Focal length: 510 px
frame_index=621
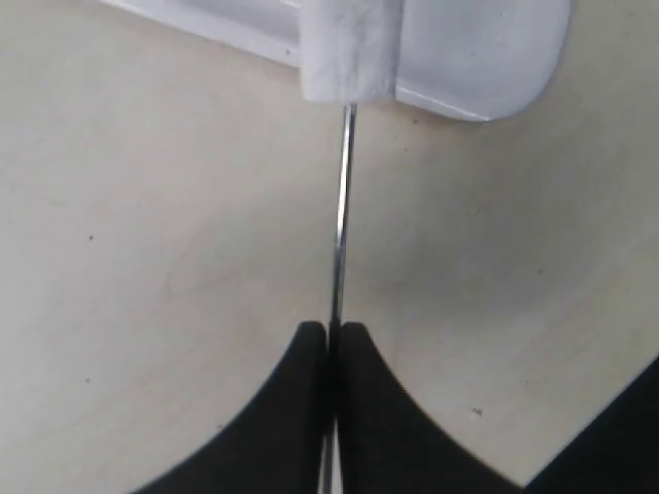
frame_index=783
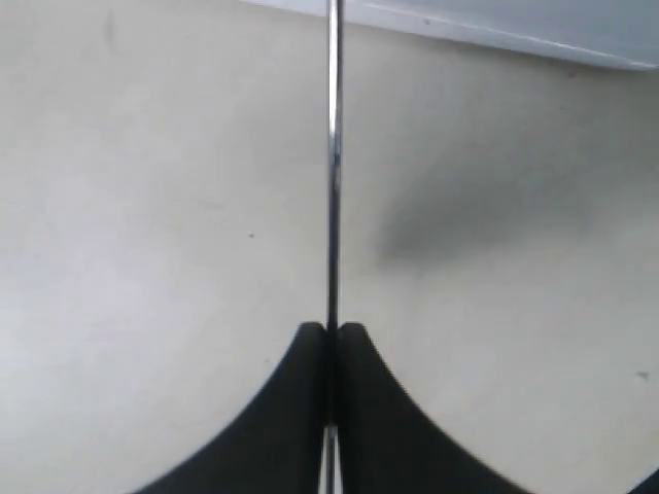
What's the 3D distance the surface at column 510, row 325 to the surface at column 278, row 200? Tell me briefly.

The distance is about 0.087 m.

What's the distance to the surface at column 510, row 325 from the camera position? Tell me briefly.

Around 0.168 m.

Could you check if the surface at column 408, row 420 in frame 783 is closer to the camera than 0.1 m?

yes

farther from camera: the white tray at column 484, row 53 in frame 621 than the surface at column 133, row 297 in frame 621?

yes

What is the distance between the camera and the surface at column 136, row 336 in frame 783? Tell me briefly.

Approximately 0.157 m.

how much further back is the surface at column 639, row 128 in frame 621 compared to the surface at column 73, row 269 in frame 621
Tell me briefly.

0.053 m farther.

